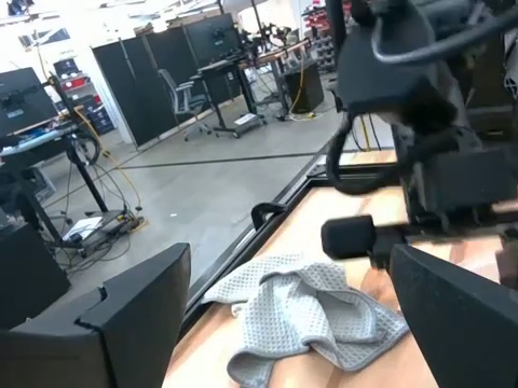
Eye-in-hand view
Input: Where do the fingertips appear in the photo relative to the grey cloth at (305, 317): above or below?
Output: Above
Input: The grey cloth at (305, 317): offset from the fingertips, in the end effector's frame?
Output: 5.7 centimeters to the right, then 29.3 centimeters down, then 33.4 centimeters forward
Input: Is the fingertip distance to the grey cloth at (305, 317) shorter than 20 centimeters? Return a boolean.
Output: False
